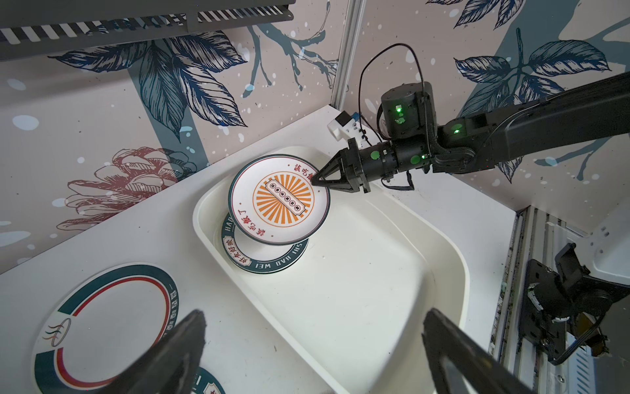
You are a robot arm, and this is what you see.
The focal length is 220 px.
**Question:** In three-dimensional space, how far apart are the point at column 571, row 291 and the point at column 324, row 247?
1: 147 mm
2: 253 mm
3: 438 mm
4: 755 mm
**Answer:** 3: 438 mm

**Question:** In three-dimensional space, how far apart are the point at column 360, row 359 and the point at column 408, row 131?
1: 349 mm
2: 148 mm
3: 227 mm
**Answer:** 1: 349 mm

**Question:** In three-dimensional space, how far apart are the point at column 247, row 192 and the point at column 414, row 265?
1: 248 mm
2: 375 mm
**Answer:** 2: 375 mm

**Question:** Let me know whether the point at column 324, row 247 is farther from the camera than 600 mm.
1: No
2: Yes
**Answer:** 1: No

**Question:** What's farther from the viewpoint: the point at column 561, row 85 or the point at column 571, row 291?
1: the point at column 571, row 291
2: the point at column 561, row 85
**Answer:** 2: the point at column 561, row 85

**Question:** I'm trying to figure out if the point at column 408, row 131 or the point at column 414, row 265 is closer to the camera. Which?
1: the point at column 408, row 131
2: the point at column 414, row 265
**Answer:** 1: the point at column 408, row 131

